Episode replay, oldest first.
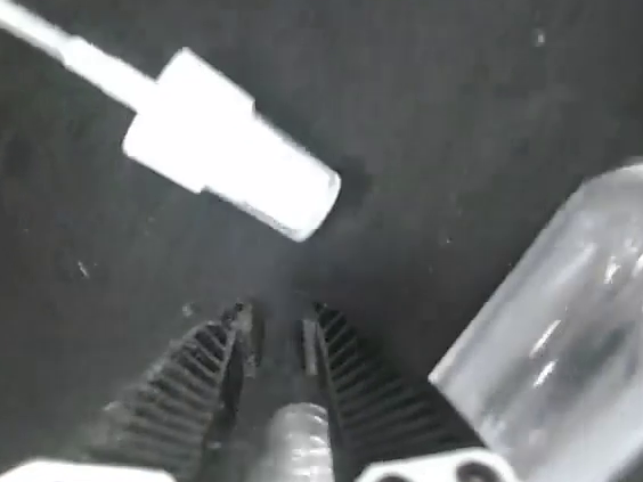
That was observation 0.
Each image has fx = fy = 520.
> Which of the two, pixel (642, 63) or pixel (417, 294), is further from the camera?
pixel (417, 294)
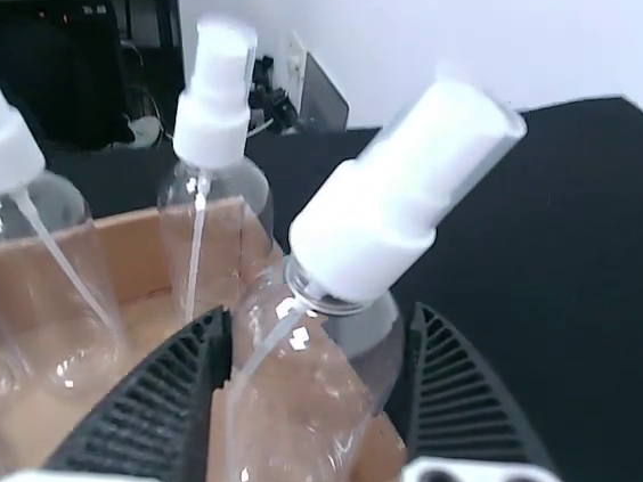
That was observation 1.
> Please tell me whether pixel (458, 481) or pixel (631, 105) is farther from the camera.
pixel (631, 105)
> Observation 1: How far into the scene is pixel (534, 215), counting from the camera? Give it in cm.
32.1
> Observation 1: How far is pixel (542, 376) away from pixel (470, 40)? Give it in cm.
49.5
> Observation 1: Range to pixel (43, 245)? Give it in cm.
17.0
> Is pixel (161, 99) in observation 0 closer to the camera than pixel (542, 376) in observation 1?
Yes.
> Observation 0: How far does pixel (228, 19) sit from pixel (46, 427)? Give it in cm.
12.9
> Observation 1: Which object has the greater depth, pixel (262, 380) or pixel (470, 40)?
pixel (470, 40)
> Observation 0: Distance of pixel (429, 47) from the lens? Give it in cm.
10.8
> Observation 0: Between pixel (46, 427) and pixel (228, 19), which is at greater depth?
pixel (46, 427)
